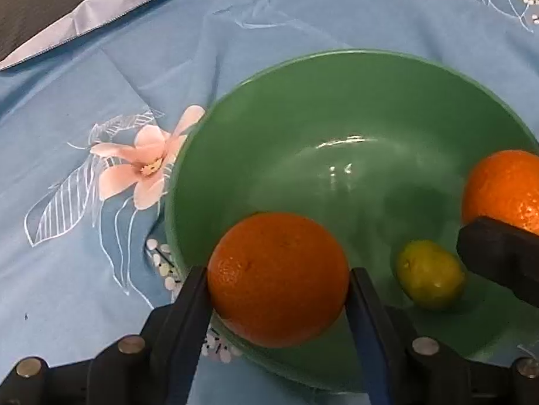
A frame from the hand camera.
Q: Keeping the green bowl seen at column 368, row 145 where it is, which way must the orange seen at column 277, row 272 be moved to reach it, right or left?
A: Right
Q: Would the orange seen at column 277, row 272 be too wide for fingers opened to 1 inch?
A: Yes
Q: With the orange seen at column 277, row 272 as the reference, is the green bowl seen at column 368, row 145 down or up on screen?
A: Up
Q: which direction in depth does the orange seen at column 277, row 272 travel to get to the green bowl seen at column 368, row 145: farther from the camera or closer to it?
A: Farther
